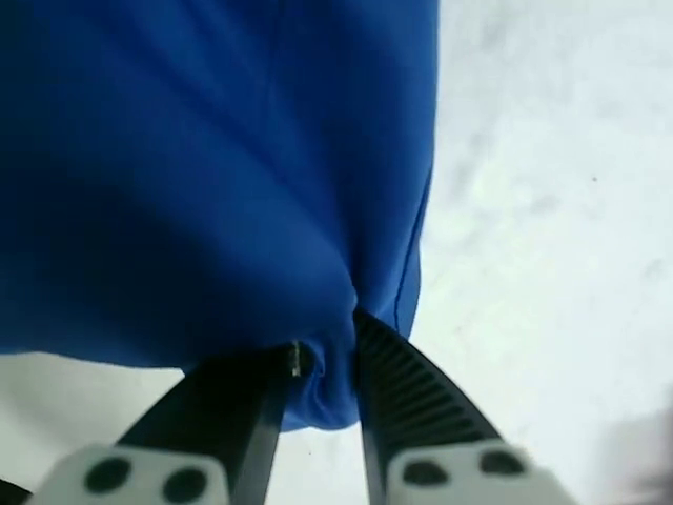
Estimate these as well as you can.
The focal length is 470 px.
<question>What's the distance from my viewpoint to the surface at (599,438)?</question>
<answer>approx. 19.5 cm</answer>
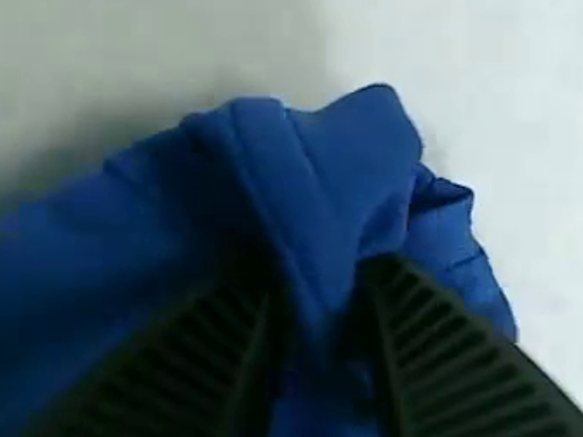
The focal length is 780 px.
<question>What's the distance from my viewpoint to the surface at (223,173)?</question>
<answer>approx. 12.7 cm</answer>
